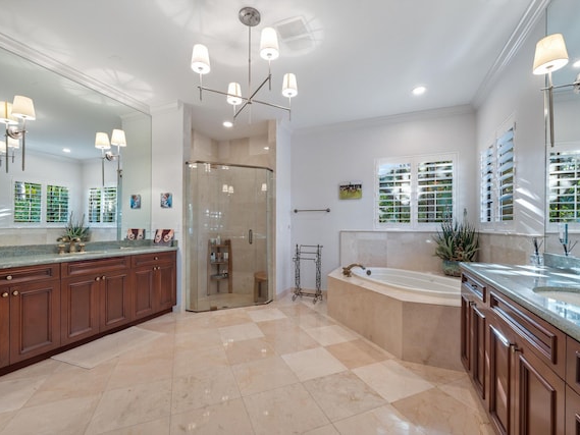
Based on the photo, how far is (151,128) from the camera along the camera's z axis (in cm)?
355

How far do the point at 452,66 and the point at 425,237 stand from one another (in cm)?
213

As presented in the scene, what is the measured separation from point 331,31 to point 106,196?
305cm

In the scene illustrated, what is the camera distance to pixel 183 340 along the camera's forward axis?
2.55 m

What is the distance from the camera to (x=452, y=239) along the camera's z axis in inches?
129

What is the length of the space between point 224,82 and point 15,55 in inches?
71.6

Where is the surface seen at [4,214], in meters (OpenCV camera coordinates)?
(-2.54, -0.03, 2.26)

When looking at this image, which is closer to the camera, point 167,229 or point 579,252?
point 579,252

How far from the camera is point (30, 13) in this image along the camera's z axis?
193 cm

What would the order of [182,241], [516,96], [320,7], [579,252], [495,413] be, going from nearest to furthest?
[495,413] < [579,252] < [320,7] < [516,96] < [182,241]

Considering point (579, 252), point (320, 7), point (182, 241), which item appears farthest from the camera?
point (182, 241)

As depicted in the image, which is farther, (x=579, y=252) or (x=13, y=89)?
(x=13, y=89)

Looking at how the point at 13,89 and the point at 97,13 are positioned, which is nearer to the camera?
the point at 97,13

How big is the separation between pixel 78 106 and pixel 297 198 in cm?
310

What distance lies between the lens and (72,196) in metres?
2.73

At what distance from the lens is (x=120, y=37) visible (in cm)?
218

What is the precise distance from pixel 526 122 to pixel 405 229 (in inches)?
75.6

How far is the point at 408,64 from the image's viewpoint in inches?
101

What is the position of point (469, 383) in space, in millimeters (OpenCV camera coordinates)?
(1345, 1247, 1896)

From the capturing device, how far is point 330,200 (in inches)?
166

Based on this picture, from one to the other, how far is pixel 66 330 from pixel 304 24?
10.9 ft

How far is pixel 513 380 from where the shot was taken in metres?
1.10

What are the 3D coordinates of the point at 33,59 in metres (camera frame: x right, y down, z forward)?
(-2.40, -1.48, 2.37)
